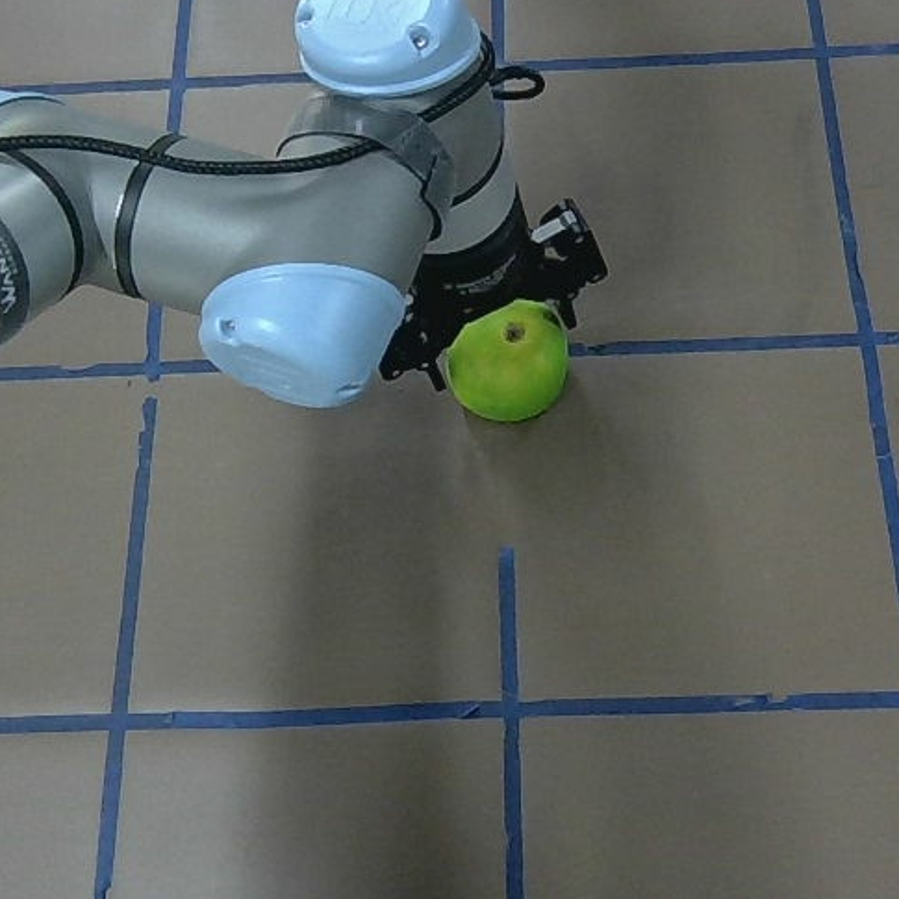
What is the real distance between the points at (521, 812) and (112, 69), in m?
0.627
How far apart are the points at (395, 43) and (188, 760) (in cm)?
46.9
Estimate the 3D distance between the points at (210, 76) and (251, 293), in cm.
53.5
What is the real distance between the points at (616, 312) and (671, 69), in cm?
21.2
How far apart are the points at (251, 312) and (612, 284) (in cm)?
44.0
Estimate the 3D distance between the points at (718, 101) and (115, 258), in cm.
54.9
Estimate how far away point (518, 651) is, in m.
0.798
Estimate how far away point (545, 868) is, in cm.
74.3
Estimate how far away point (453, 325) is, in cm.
74.7
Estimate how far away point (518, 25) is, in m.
0.997
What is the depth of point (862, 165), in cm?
93.4
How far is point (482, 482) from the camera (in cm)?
84.6
